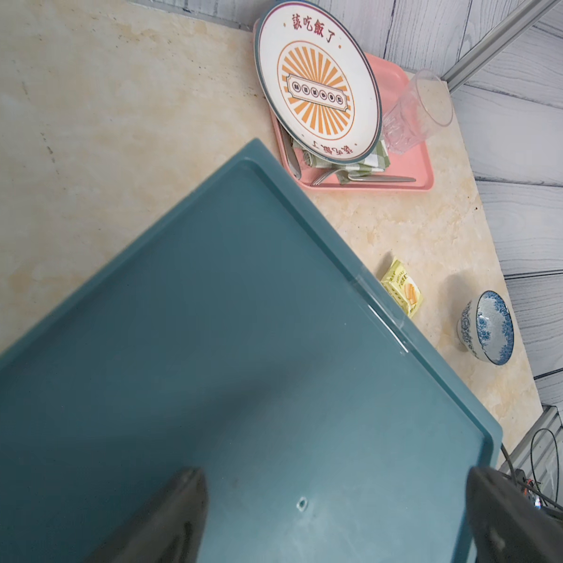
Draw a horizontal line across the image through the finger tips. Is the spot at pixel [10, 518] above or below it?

below

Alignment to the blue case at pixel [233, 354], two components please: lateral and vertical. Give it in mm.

left 32 millimeters / up 22 millimeters

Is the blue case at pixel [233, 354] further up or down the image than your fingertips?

up

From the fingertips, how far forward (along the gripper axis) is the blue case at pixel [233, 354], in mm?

~26 millimeters

